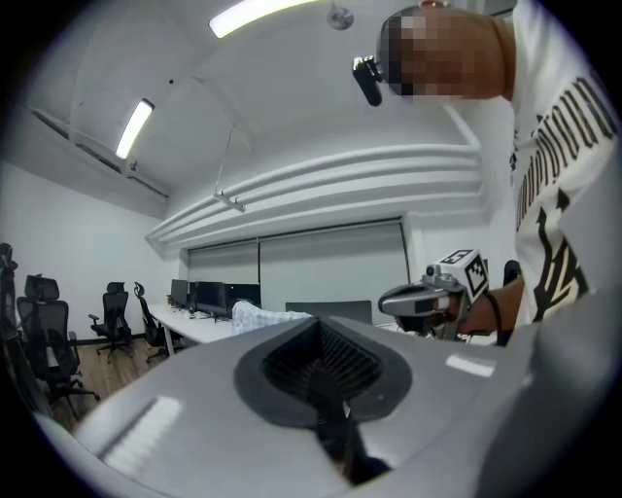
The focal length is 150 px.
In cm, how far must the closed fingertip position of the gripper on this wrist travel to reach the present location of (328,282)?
151.0

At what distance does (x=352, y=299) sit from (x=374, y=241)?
656mm

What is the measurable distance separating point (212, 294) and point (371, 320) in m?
1.80

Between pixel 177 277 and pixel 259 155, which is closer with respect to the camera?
pixel 259 155

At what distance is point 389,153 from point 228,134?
2246mm

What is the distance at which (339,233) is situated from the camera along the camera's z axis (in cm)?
161.7

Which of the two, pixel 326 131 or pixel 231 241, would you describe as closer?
pixel 326 131

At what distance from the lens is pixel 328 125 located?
155.1 cm

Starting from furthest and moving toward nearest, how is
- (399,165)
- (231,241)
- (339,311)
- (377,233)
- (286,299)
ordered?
(231,241), (286,299), (377,233), (339,311), (399,165)

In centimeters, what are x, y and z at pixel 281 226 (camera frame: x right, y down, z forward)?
(-36.1, -25.5, 163.1)

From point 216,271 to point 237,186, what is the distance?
1.60 m

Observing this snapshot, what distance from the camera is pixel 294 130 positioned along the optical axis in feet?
5.53

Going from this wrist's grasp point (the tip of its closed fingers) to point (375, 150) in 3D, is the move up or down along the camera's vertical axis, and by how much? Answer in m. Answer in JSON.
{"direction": "up", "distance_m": 0.726}

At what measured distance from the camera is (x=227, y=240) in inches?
78.96

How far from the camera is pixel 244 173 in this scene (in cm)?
182.8

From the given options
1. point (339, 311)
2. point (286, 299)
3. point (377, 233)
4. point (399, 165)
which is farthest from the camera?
point (286, 299)

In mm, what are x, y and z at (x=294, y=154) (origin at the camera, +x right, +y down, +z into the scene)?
(-224, -1166, 1620)

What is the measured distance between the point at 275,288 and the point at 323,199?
1180 millimetres

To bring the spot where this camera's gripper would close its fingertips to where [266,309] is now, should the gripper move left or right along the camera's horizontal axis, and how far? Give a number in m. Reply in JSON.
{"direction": "left", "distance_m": 0.598}

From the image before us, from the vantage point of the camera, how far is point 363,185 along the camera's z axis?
4.260ft

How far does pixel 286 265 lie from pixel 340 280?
67.2 cm

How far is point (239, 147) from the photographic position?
1941 mm

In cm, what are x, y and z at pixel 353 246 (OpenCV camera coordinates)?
(43.5, -2.1, 155.6)

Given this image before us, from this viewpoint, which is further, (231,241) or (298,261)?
(231,241)

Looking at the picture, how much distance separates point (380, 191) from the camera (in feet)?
4.20

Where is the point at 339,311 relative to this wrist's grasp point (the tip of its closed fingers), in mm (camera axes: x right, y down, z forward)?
(228, 511, 1125)

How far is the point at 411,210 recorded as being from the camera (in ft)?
4.09
